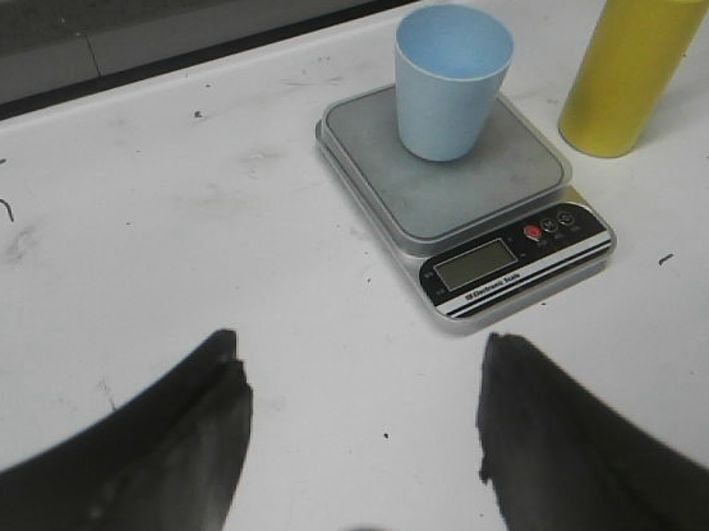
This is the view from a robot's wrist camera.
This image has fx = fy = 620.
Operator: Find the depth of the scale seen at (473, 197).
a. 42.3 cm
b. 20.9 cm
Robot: a. 42.3 cm
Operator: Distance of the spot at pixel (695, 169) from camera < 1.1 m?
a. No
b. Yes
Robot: b. Yes
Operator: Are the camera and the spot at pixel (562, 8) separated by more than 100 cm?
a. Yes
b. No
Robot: b. No
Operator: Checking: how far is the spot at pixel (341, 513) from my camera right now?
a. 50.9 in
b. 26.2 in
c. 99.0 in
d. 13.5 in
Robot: d. 13.5 in
